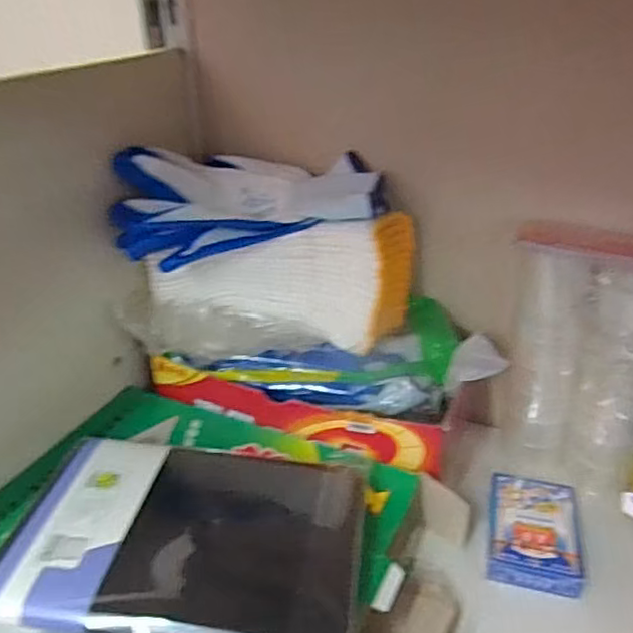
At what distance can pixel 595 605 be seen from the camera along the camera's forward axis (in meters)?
0.415

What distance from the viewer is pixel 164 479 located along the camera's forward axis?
507 millimetres

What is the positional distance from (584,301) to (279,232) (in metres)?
0.229

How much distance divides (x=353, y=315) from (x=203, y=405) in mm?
149

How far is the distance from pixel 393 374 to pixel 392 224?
11.4 cm

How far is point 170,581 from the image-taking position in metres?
0.494

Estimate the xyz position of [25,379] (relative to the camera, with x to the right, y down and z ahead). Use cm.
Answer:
(-22.9, 4.9, 50.1)

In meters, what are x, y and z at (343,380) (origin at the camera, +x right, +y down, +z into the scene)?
(0.021, 0.050, 0.498)

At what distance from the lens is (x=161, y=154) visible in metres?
0.510

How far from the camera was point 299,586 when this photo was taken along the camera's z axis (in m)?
0.540

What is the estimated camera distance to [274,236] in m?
0.480

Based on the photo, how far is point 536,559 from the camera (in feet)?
1.424

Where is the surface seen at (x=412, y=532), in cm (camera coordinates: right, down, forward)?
(7.1, 16.1, 47.5)

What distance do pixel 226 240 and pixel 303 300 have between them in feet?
0.249

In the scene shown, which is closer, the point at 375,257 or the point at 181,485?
the point at 375,257

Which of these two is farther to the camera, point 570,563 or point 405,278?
point 405,278

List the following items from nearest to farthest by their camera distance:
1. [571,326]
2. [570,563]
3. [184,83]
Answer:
[570,563] < [571,326] < [184,83]

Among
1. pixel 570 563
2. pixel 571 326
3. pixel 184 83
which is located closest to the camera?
pixel 570 563

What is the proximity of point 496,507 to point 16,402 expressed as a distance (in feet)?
1.232

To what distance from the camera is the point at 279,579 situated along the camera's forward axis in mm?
536

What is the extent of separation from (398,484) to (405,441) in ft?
0.104

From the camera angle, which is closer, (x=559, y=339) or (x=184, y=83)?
(x=559, y=339)

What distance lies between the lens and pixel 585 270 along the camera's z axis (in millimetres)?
452
